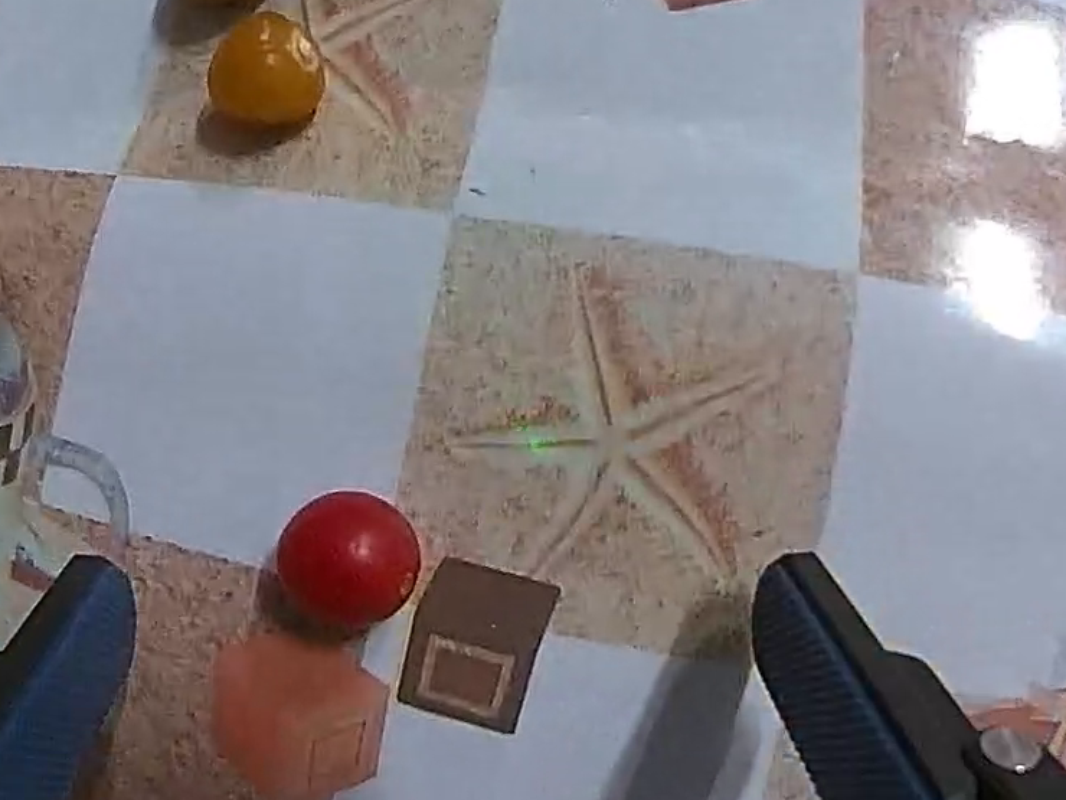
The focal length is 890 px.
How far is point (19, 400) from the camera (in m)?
0.155
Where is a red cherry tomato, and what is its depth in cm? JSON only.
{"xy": [346, 560], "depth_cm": 12.3}
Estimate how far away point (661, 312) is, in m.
0.136
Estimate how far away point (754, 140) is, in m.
0.139
